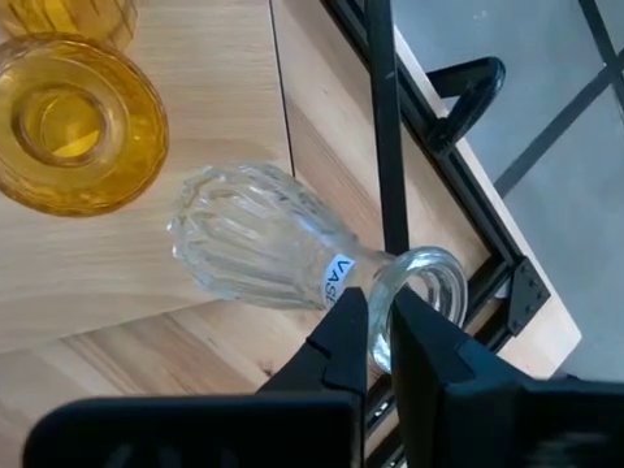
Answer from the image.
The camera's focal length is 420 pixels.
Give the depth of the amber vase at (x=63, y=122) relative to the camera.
15.5cm.
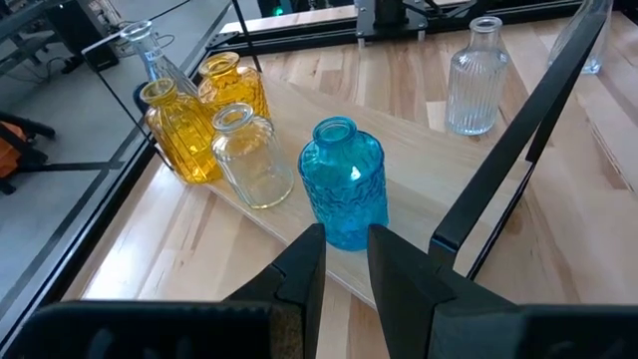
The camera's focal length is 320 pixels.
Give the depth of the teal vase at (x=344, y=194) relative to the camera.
22.3cm.
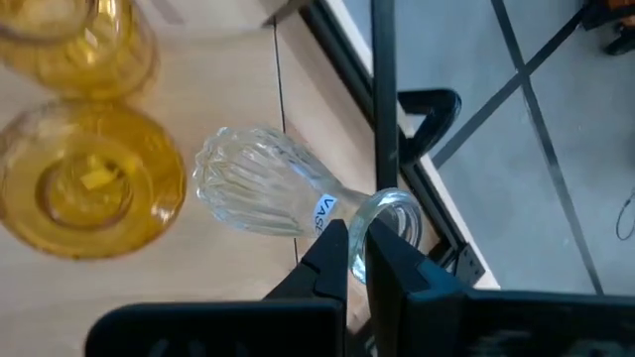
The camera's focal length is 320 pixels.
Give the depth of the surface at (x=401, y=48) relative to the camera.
133.2cm.
